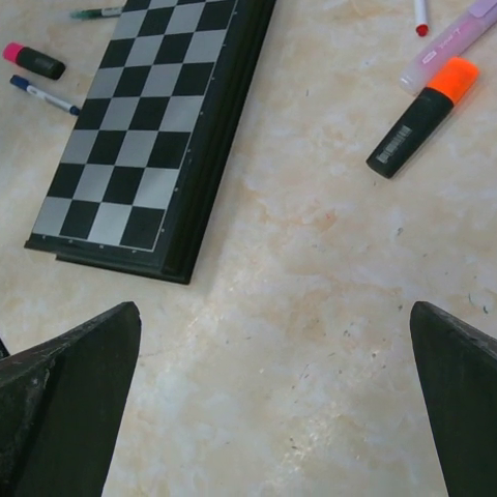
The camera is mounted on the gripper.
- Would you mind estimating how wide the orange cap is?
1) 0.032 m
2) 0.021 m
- 1)
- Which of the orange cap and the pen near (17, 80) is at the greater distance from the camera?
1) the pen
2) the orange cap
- 1)
